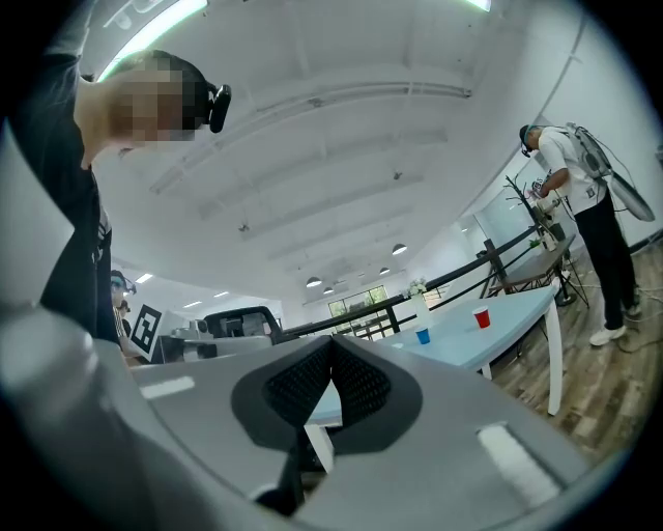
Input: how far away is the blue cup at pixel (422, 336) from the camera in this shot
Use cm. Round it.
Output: 68
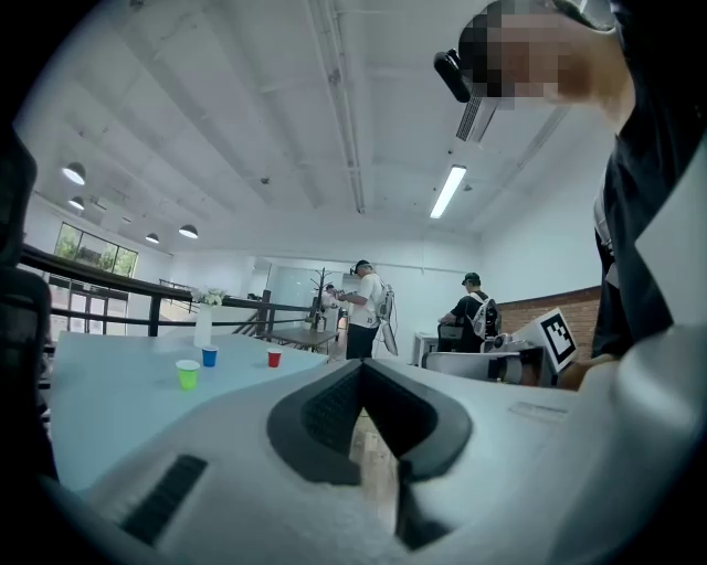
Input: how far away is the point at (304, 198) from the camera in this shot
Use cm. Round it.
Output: 380
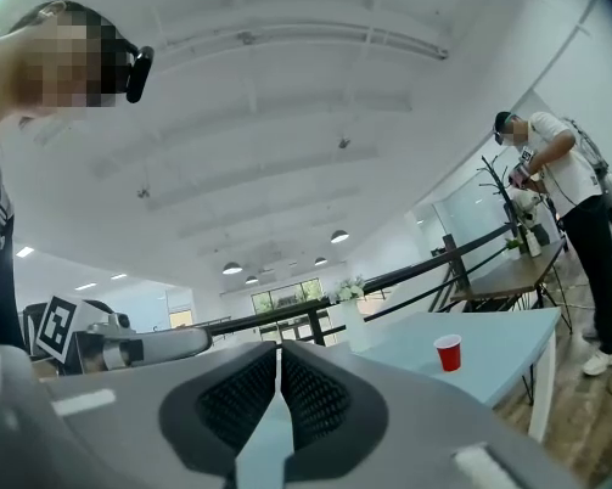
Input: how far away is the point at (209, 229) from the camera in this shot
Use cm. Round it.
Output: 458
